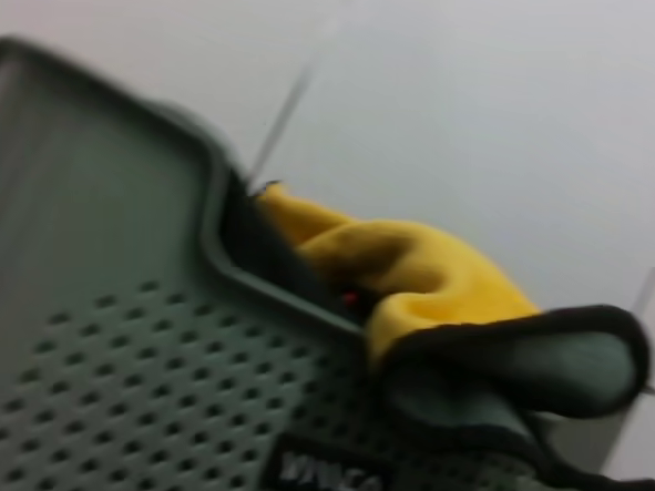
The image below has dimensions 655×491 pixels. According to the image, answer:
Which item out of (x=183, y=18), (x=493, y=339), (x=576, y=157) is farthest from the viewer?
(x=576, y=157)

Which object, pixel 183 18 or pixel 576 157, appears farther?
pixel 576 157

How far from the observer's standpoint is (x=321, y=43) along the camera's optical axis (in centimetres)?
48.0

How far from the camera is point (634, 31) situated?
1.906 ft

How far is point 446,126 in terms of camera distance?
522mm

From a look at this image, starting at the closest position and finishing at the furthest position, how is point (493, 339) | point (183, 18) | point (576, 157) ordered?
1. point (493, 339)
2. point (183, 18)
3. point (576, 157)

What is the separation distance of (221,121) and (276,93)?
0.145 feet

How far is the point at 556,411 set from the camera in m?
0.259

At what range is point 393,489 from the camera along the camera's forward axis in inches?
10.34

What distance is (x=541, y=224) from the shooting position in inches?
22.17

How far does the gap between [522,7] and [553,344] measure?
37.9cm

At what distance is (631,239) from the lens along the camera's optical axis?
60.1 centimetres

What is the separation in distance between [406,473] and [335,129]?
28.6 cm

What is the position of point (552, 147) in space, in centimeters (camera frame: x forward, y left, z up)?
(56.0, -18.5, 8.0)

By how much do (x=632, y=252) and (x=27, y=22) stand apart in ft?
1.667

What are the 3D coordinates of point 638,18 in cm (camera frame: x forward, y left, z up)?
(58.1, -26.5, 19.3)

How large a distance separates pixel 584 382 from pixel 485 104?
0.332 metres

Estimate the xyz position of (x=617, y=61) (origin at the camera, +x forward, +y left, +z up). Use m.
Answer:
(0.577, -0.245, 0.156)

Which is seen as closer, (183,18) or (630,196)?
(183,18)

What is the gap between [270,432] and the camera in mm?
241

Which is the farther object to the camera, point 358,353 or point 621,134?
point 621,134

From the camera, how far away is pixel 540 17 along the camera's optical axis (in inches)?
21.43

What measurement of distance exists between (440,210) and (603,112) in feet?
0.574
